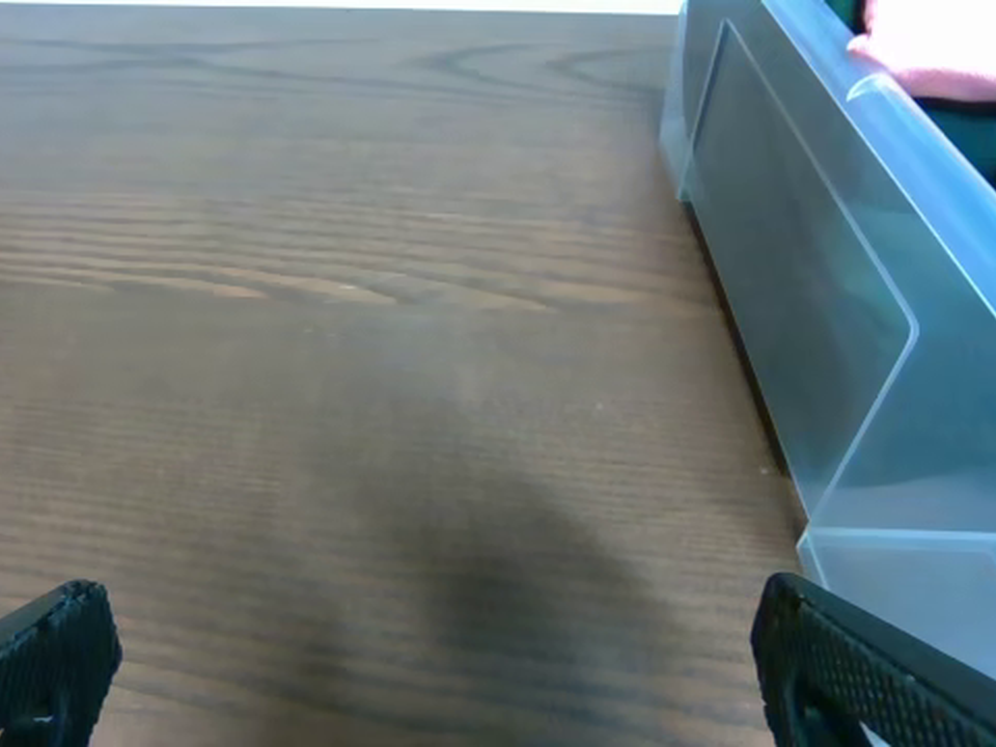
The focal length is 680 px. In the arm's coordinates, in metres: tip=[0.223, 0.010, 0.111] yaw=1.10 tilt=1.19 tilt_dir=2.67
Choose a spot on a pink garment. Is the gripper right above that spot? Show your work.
Pink garment: at (967, 50)
Going straight down, the gripper lands: below the picture
Error right in the picture: about 0.140 m
Error up in the picture: about 0.137 m
Picture right, in the arm's axes = (cos(yaw), sin(yaw)) = (cos(1.10), sin(1.10)) = (0.454, 0.891)
Picture up, in the arm's axes = (-sin(yaw), cos(yaw)) = (-0.891, 0.454)
Move = error right * picture right + error up * picture up = 0.140 * (0.454, 0.891) + 0.137 * (-0.891, 0.454) = (-0.059, 0.187) m
Target = tip + move = (0.223, 0.010) + (-0.059, 0.187) = (0.164, 0.197) m
Distance to move = sqrt((-0.059)^2 + 0.187^2) = 0.196 m
Lined up (within 0.02 m)? 0.196 >= 0.02, so no
